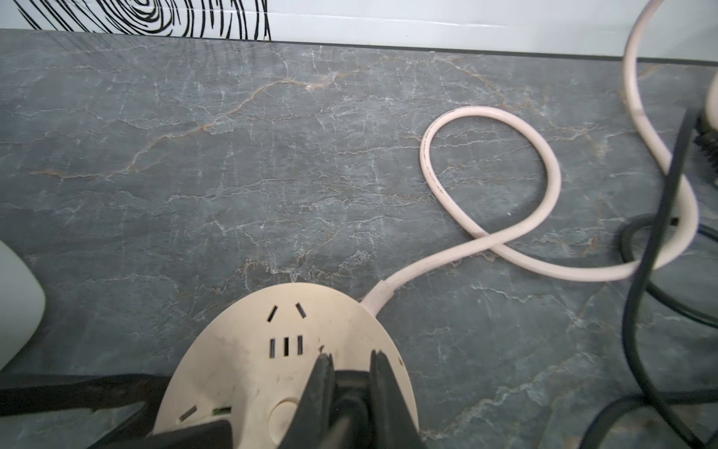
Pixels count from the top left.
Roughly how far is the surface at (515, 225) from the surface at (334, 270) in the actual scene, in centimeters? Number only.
12.0
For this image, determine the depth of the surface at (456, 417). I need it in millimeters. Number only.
126
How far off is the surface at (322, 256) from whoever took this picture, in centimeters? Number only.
16.2
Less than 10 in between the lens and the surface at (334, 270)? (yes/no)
Yes.
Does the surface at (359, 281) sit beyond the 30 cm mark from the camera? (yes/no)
No.
